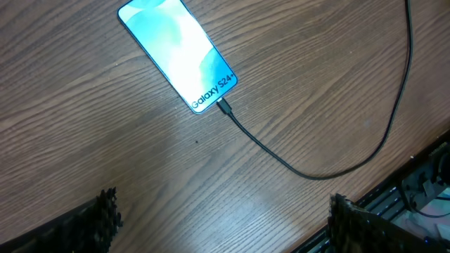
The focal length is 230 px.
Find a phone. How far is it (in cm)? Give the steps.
Pixel: (159, 22)
Edge pixels: (156, 64), (201, 28)
Span in the image = √((201 - 156)² + (64 - 28)²) = 58 px
Real span ≈ 7.5 cm
Distance from the camera = focal length × real span / span in the image = 230 × 7.5 / 58 = 29.7 cm
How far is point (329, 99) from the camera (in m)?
0.36
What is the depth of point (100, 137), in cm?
28.1
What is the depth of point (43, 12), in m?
0.26
